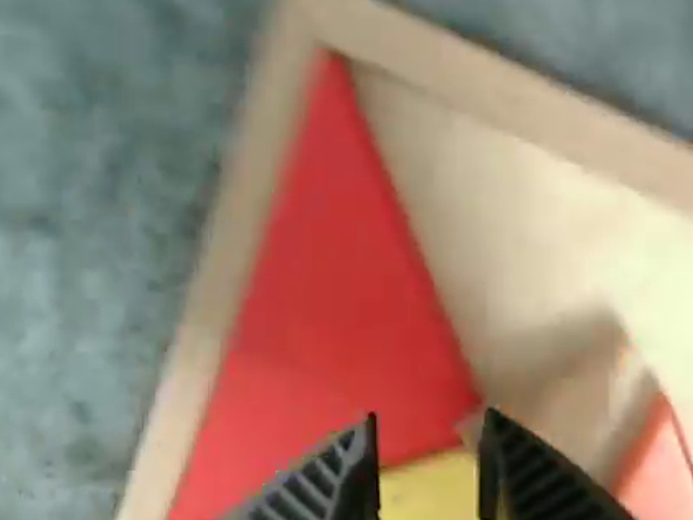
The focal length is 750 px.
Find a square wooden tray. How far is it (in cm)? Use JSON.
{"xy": [593, 129], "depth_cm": 11.8}
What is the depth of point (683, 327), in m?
0.134
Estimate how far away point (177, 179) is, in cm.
13.3
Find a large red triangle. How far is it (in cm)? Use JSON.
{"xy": [337, 278], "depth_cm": 12.8}
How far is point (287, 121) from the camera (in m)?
0.121
